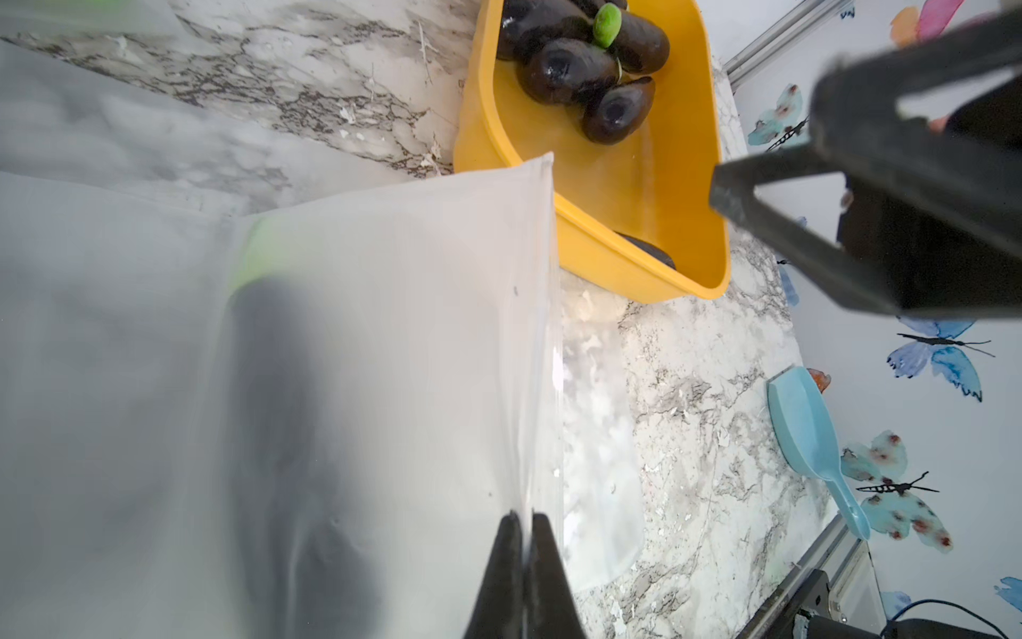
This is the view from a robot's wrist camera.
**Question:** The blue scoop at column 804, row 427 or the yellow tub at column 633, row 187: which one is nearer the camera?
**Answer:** The yellow tub.

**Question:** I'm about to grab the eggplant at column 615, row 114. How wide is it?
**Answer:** 4.2 cm.

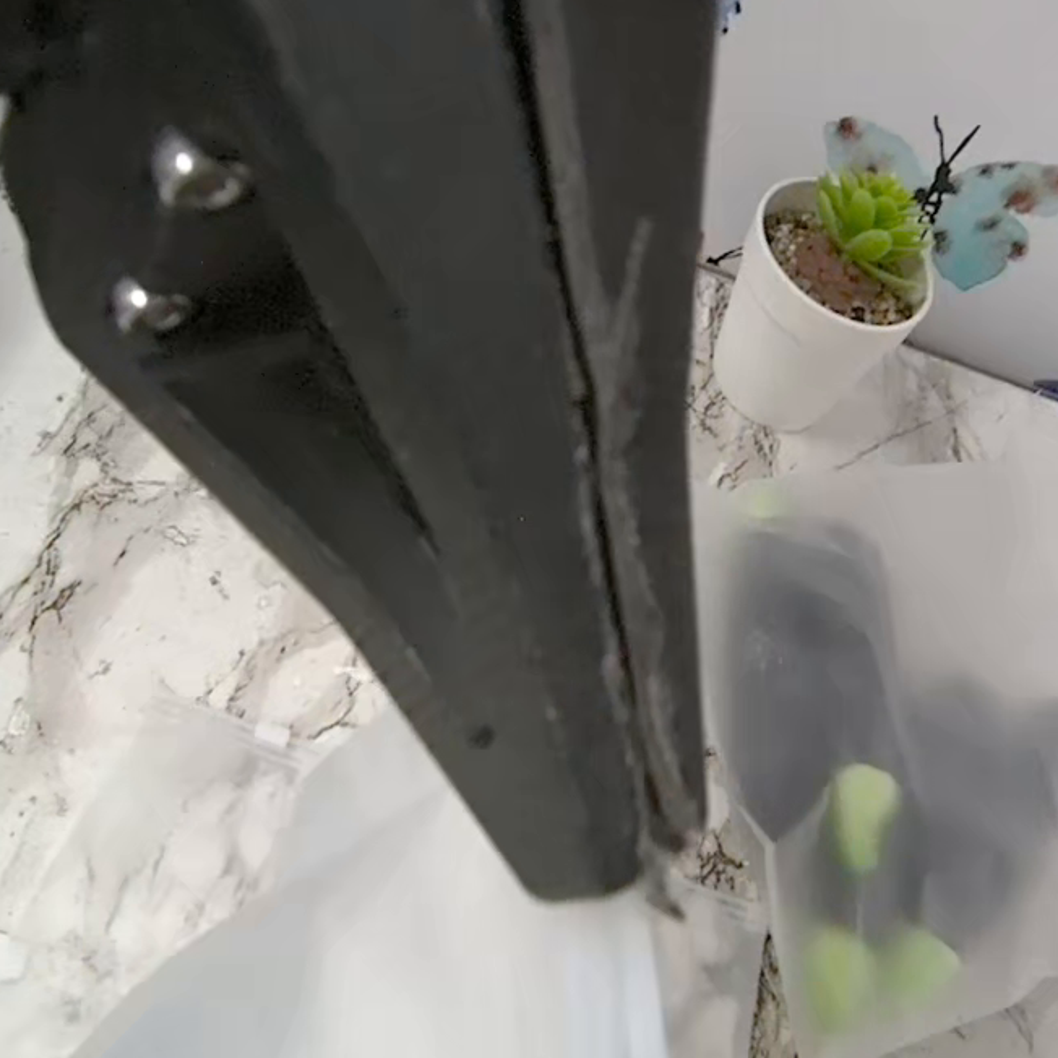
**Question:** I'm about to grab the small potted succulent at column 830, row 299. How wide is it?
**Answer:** 9.0 cm.

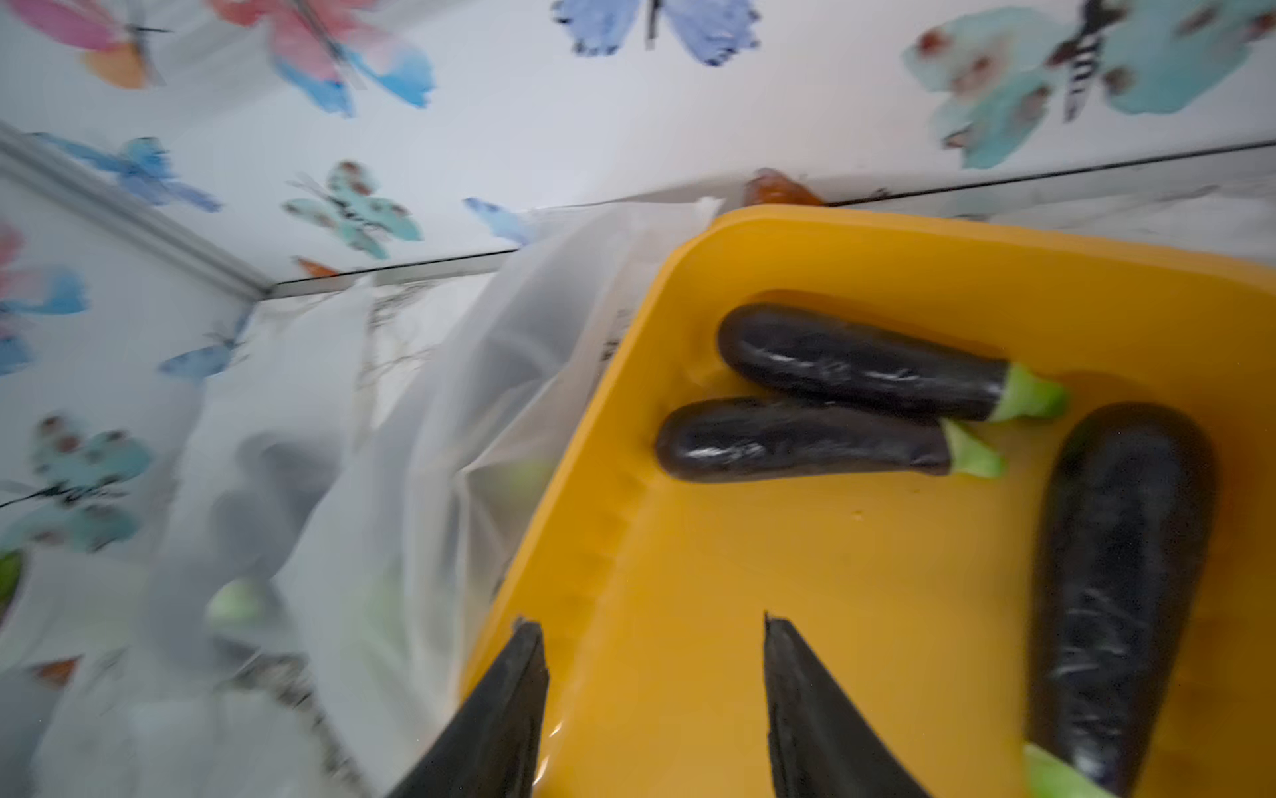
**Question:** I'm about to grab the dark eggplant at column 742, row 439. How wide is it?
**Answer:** 3.0 cm.

